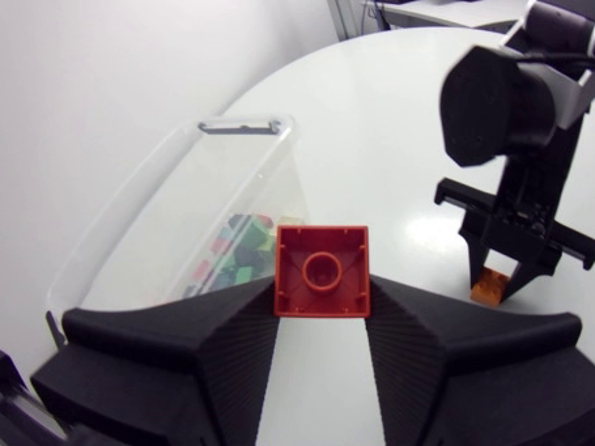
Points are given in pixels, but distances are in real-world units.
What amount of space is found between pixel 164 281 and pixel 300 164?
285 mm

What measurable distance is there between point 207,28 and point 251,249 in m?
0.704

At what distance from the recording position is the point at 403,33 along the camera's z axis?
0.744 m

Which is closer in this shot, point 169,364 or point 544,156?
point 169,364

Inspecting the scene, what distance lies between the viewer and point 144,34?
0.505m

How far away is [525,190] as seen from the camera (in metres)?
0.146

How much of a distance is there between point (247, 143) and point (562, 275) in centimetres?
38.3

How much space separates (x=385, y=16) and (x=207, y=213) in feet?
4.341

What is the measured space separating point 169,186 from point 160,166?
0.027 m

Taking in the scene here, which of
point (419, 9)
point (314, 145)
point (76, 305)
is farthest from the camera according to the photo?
point (419, 9)

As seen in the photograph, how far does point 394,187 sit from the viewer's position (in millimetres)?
388

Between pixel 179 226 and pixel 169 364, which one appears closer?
pixel 169 364

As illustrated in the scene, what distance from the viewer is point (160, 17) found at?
20.51 inches

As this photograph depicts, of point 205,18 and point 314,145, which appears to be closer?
point 314,145

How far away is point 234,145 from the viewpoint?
325 mm

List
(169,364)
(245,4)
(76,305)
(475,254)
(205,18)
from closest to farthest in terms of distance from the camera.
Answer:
(169,364) < (475,254) < (76,305) < (205,18) < (245,4)

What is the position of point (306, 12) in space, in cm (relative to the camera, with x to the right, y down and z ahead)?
(2.1, -85.0, 98.3)

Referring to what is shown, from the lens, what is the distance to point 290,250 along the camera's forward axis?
4.33 inches

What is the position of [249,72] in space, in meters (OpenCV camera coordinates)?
(-0.156, -0.458, 0.821)

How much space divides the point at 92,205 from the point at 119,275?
0.310 m

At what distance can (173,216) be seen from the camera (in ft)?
1.144

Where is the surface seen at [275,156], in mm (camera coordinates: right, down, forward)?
(-17, -51, 224)

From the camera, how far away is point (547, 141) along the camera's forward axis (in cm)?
12.3
